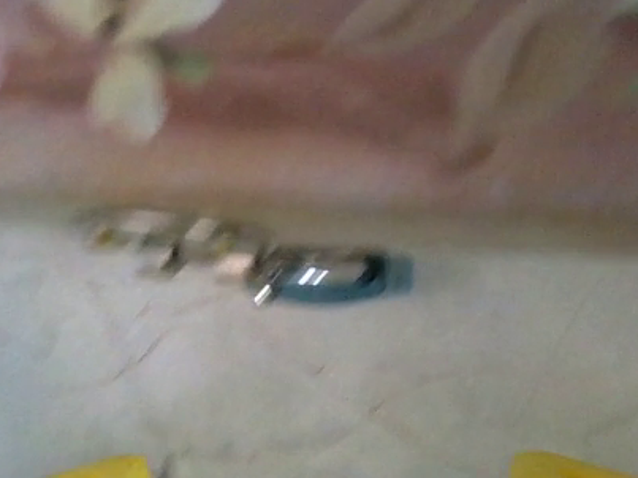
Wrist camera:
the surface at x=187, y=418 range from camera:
0.152 m
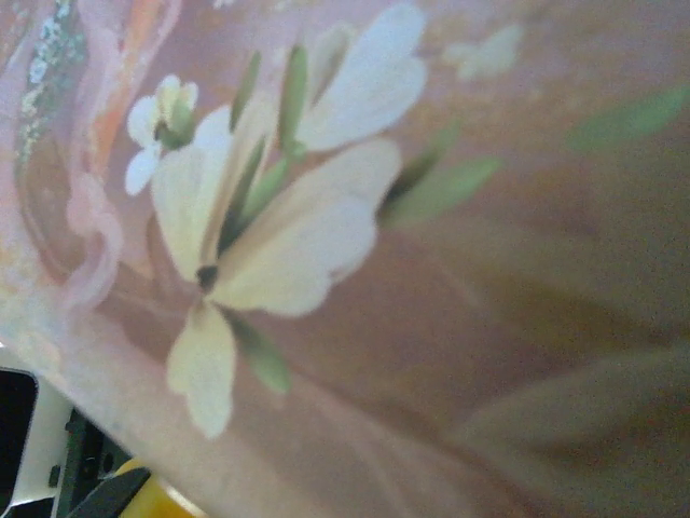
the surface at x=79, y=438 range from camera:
0.140 m
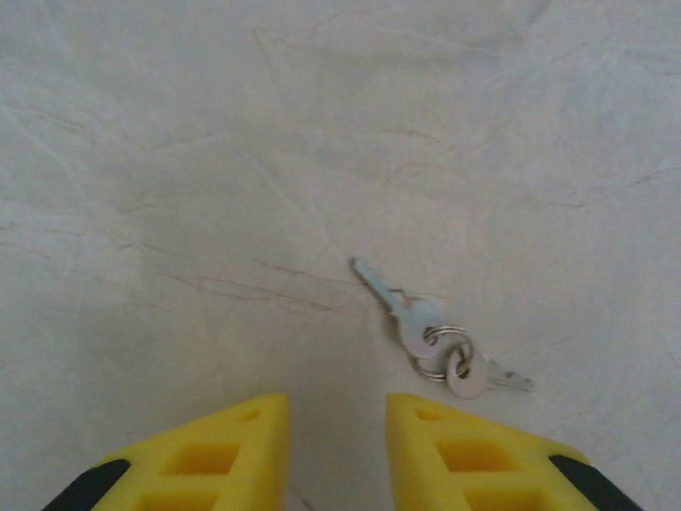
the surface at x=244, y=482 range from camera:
0.059 m
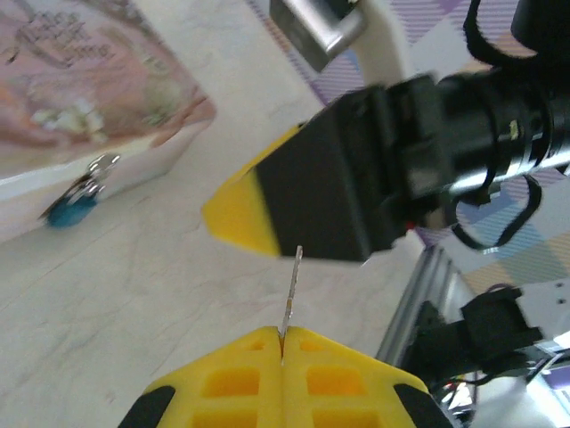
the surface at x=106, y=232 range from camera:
0.272 m
